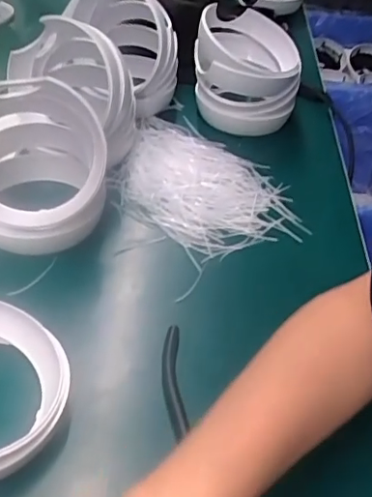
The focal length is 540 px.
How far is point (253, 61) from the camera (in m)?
0.58
